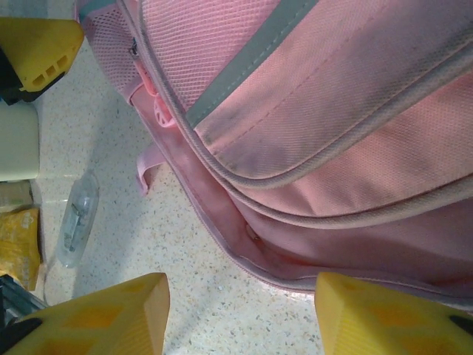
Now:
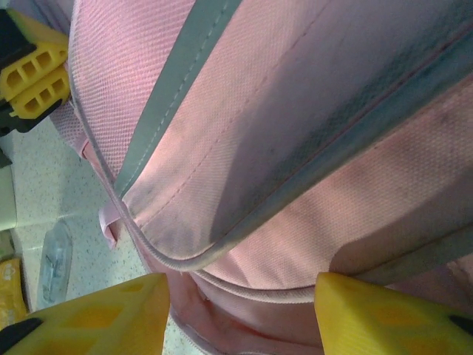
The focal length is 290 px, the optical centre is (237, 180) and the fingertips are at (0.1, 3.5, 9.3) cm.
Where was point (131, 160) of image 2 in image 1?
[219, 84]
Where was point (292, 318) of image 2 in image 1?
[354, 245]
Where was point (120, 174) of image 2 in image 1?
[197, 102]
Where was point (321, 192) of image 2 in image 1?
[421, 109]
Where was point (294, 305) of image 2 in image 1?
[360, 229]
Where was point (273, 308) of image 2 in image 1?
[334, 236]
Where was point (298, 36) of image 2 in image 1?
out of view
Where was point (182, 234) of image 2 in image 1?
[270, 154]
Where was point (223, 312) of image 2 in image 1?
[274, 247]
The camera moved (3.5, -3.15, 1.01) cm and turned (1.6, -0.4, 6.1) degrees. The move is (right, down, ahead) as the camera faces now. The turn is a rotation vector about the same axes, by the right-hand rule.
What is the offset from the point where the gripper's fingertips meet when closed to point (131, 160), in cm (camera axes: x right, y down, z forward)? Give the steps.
In image 1: (219, 84)
Lens distortion: small
With the camera's turn undone = (219, 84) rotated by (-1.6, 0.4, -6.1) degrees = (212, 95)
Parallax in x = 212 - 131 = 81 px
Pixels from centre = 212 - 237 = -25 px
Depth = (focal length * move right - pixels from centre * move ahead) / parallax = (290 * 3.5 - (-25) * 1.01) / 81 = (1015 - (-25.25)) / 81 = 1040.25 / 81 = 12.8 cm
Right of the camera = (x - centre x) * depth / focal length = (131 - 237) * 12.8 / 290 = -4.7 cm
Down from the camera = (y - centre y) * depth / focal length = (160 - 180) * 12.8 / 290 = -0.9 cm
From the fingertips = (right, down, depth) - fingertips = (-4.7, -0.9, 12.8) - (0.1, 3.5, 9.3) = (-4.8, -4.4, 3.5) cm
Would closing now pinch that exact spot? no
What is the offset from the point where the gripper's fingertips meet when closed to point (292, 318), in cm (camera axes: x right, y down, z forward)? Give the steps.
In image 1: (354, 245)
Lens distortion: small
With the camera's turn undone = (354, 245) rotated by (-1.6, 0.4, -6.1) degrees = (364, 241)
Parallax in y = 241 - 318 = -77 px
Pixels from centre = 241 - 180 = 61 px
Depth = (focal length * move down - pixels from centre * move ahead) / parallax = (290 * (-3.15) - 61 * 1.01) / (-77) = (-913.5 - 61.61) / (-77) = -975.11 / (-77) = 12.7 cm
Right of the camera = (x - centre x) * depth / focal length = (292 - 237) * 12.7 / 290 = 2.4 cm
Down from the camera = (y - centre y) * depth / focal length = (318 - 180) * 12.7 / 290 = 6.0 cm
From the fingertips = (right, down, depth) - fingertips = (2.4, 6.0, 12.7) - (0.1, 3.5, 9.3) = (2.3, 2.5, 3.4) cm
Would closing now pinch that exact spot? no
